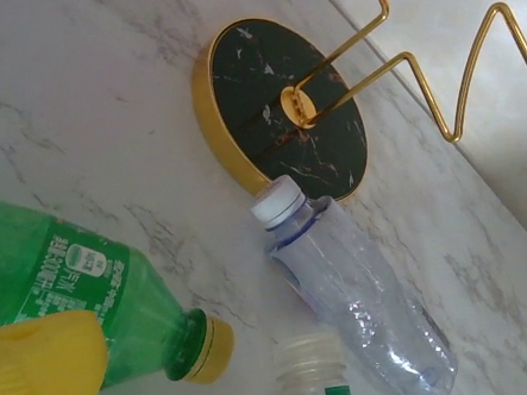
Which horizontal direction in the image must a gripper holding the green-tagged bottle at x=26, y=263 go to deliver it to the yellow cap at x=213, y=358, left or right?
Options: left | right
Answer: right
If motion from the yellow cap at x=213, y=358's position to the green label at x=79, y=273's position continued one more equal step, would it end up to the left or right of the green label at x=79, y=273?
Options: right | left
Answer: left
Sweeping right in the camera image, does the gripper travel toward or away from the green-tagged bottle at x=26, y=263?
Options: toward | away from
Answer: away from
